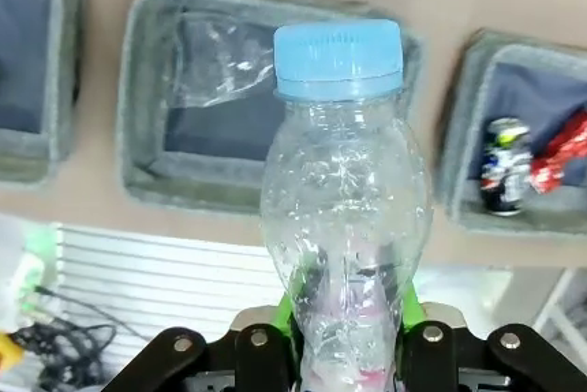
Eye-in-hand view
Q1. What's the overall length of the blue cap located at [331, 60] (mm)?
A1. ~28 mm

